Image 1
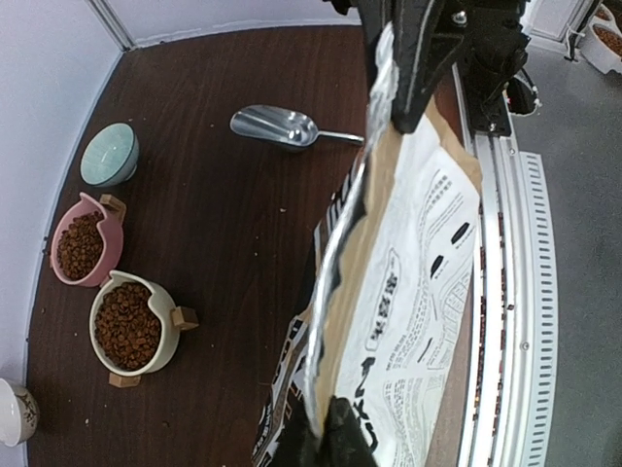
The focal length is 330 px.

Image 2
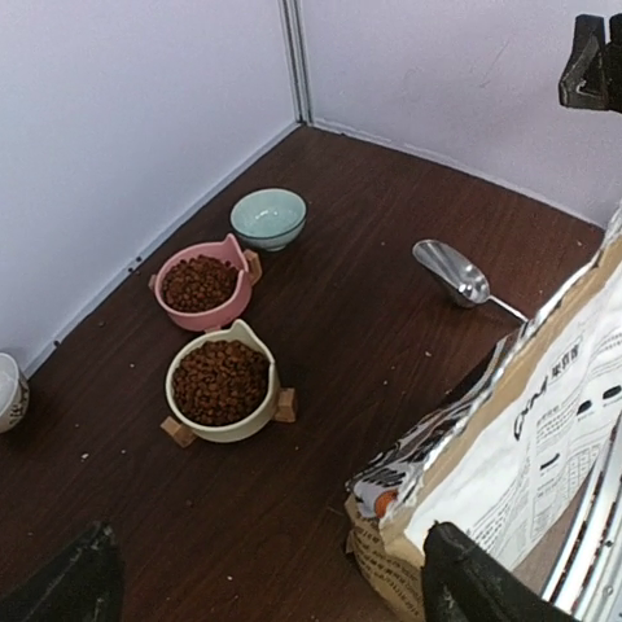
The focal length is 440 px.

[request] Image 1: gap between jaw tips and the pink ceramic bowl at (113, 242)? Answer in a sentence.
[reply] The pink ceramic bowl at (113, 242) sits 423 mm from the gripper's fingertips.
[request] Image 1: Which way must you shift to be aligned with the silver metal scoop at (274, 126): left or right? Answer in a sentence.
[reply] With respect to the fingers, the silver metal scoop at (274, 126) is located on the left.
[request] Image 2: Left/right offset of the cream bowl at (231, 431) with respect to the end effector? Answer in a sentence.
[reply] The left/right gap between the gripper fingers and the cream bowl at (231, 431) measures 42 mm to the left.
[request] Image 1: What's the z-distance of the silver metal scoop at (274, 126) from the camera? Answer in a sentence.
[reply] The silver metal scoop at (274, 126) sits 404 mm from the camera.
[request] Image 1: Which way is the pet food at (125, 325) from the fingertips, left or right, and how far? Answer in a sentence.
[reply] The lateral shift required before the jaws line up with the pet food at (125, 325) is 235 mm to the left.
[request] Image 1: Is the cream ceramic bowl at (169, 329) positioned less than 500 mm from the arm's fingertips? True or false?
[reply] True.
